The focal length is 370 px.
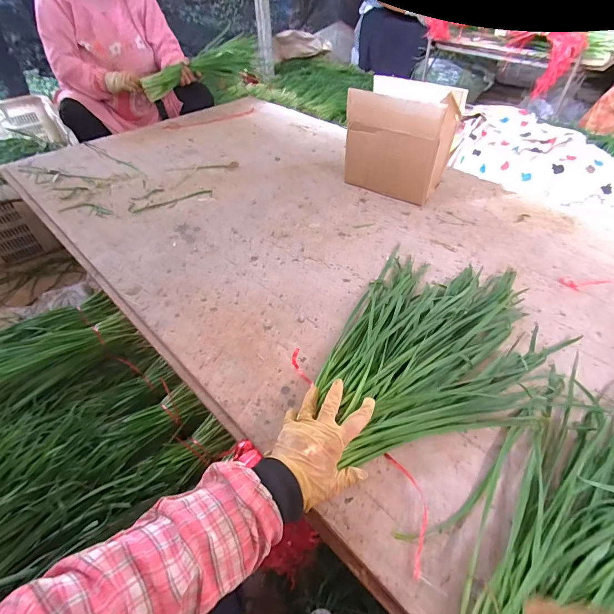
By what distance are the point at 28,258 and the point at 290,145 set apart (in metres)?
1.077

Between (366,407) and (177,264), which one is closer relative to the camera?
(366,407)

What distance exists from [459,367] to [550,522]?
21.4 centimetres

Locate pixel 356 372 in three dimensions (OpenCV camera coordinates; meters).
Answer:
(0.069, 0.093, 0.524)

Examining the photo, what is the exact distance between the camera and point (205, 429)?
0.751m

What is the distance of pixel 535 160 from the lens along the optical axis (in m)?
1.296

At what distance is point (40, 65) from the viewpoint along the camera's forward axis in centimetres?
204.1

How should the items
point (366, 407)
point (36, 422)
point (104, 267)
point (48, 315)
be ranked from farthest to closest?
point (48, 315) > point (104, 267) > point (36, 422) > point (366, 407)

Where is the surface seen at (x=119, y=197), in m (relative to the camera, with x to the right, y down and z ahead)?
(-0.484, -0.282, 0.958)

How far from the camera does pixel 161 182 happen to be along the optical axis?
3.323 ft

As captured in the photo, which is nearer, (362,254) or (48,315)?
(362,254)

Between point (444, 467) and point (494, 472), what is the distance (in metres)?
0.056

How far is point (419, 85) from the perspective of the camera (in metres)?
0.875

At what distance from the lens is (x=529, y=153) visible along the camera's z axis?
1320 mm

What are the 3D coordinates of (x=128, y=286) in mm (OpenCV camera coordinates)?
(-345, -40, 716)

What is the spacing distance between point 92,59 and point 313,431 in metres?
1.667

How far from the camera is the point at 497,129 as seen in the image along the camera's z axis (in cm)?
152.3

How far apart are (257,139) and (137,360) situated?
2.593ft

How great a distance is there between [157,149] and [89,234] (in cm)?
44.4

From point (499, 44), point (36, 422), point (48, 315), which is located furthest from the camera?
point (499, 44)

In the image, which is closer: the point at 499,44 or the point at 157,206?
the point at 157,206

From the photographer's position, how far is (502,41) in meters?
1.919

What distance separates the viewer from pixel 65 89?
54.29 inches
